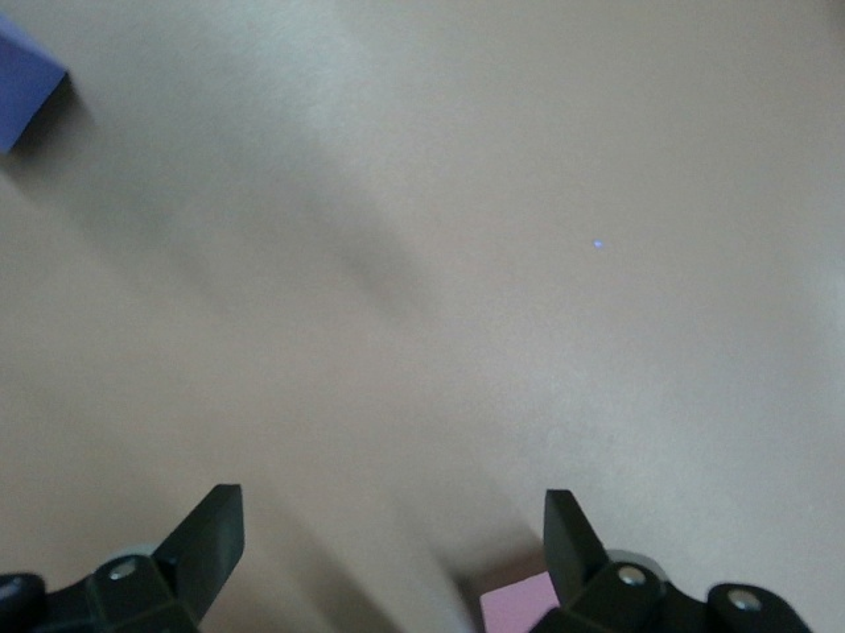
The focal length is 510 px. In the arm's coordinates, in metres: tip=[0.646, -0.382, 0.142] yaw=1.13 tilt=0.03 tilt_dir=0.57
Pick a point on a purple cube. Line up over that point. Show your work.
Purple cube: pixel (31, 73)
Where the gripper would land: (404, 399)
Error right in the image ~ -0.193 m
Error up in the image ~ 0.186 m
Image right, in the arm's axes = (cos(yaw), sin(yaw)) = (cos(1.13), sin(1.13)) = (0.427, 0.904)
Image up, in the arm's axes = (-sin(yaw), cos(yaw)) = (-0.904, 0.427)
Move = error right * image right + error up * image up = -0.193 * (0.427, 0.904) + 0.186 * (-0.904, 0.427) = (-0.251, -0.095) m
Goal = tip + move = (0.646, -0.382) + (-0.251, -0.095) = (0.395, -0.477) m
Length of the move = sqrt((-0.251)**2 + (-0.095)**2) = 0.268 m
Lined up before moving (within 0.02 m)? 0.268 >= 0.02, so no
